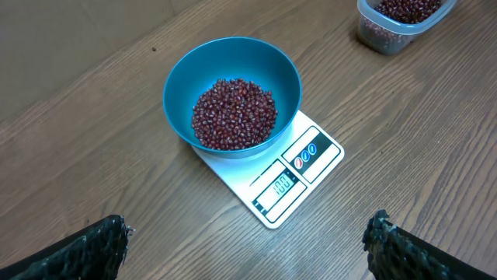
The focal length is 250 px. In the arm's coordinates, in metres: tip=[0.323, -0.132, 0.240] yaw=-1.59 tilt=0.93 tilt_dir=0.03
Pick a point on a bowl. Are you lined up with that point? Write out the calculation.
Bowl: pixel (233, 57)
Going straight down, the gripper lands at: (261, 256)
Gap right in the image ≈ -0.034 m
Gap up in the image ≈ 0.255 m
Image right, in the arm's axes = (cos(yaw), sin(yaw)) = (cos(-1.59), sin(-1.59)) = (-0.019, -1.000)
Image up, in the arm's axes = (-sin(yaw), cos(yaw)) = (1.000, -0.019)
Move = gap right × image right + gap up × image up = -0.034 × (-0.019, -1.000) + 0.255 × (1.000, -0.019) = (0.256, 0.029) m
Goal = tip + move = (0.323, -0.132) + (0.256, 0.029) = (0.579, -0.103) m
Length of the move = √(0.256² + 0.029²) = 0.258 m
Lined up (within 0.02 m)? 0.258 ≥ 0.02, so no
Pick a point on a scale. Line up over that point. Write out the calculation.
Scale: pixel (314, 152)
Going straight down, the gripper lands at: (261, 256)
Gap right in the image ≈ 0.075 m
Gap up in the image ≈ 0.131 m
Image right, in the arm's axes = (cos(yaw), sin(yaw)) = (cos(-1.59), sin(-1.59)) = (-0.019, -1.000)
Image up, in the arm's axes = (-sin(yaw), cos(yaw)) = (1.000, -0.019)
Move = gap right × image right + gap up × image up = 0.075 × (-0.019, -1.000) + 0.131 × (1.000, -0.019) = (0.130, -0.077) m
Goal = tip + move = (0.323, -0.132) + (0.130, -0.077) = (0.453, -0.209) m
Length of the move = √(0.130² + (-0.077)²) = 0.151 m
Lined up before moving (within 0.02 m)? 0.151 ≥ 0.02, so no
